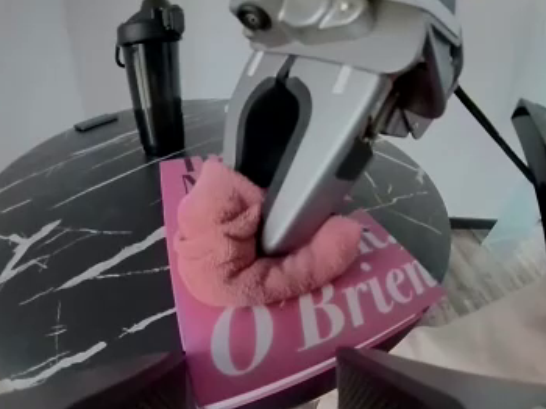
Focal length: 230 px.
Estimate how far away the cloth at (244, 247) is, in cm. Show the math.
Physical size ≈ 9.5 cm
Opposite edges: (176, 217), (328, 284)
Size in the image = √((328 - 176)² + (284 - 217)²) = 166 px
Depth = focal length × physical size / size in the image = 230 × 9.5 / 166 = 13.2 cm
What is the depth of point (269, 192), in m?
0.127
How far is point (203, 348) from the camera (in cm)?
10.2
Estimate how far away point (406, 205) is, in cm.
26.0
